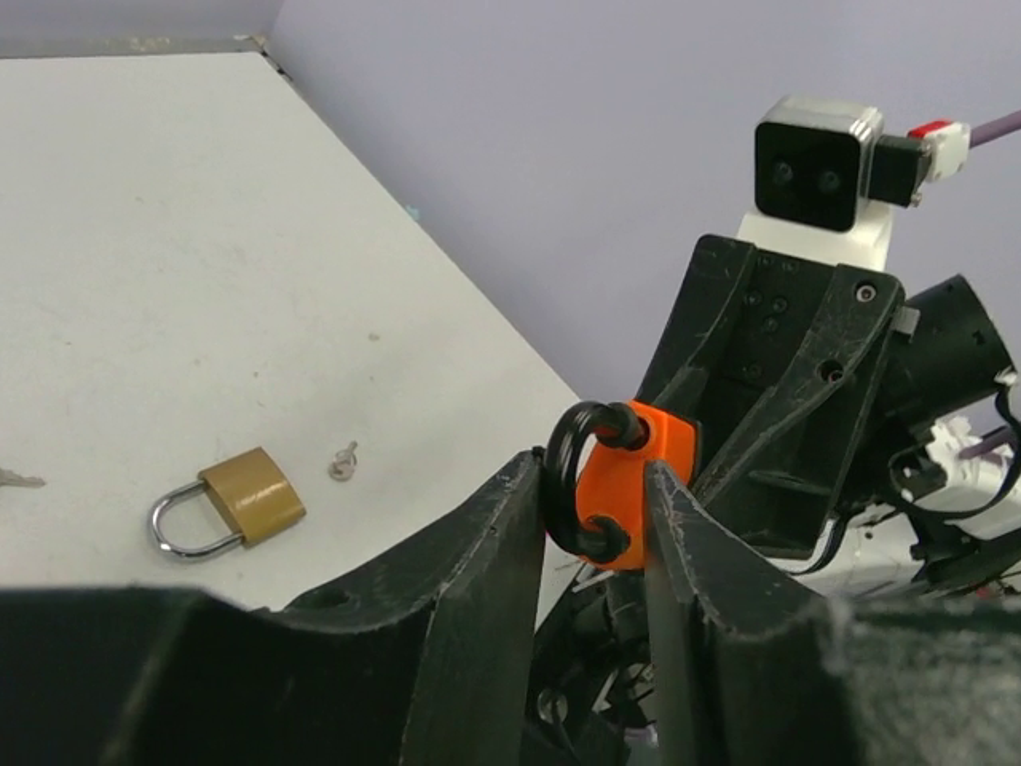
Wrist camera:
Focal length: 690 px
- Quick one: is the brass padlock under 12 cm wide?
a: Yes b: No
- a
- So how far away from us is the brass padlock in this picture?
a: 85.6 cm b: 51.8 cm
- b
